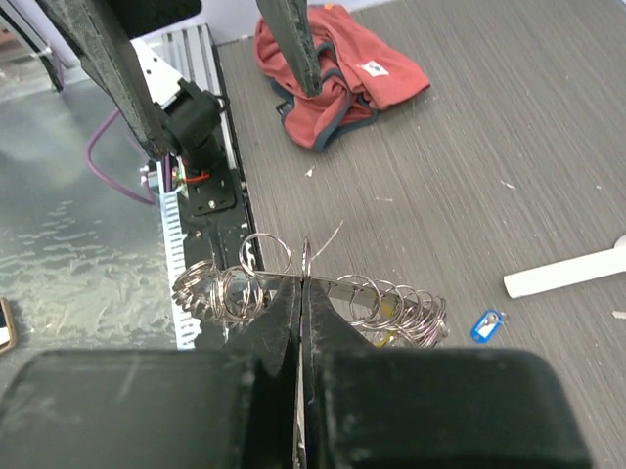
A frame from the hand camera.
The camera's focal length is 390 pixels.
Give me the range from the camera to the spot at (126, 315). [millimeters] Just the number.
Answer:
536
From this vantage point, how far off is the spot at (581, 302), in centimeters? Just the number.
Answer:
48.5
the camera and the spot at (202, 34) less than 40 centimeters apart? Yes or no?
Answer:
no
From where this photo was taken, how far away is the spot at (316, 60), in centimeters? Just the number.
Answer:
13.9
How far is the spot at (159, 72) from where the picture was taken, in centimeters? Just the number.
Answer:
46.7
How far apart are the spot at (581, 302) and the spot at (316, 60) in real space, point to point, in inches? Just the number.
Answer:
20.1
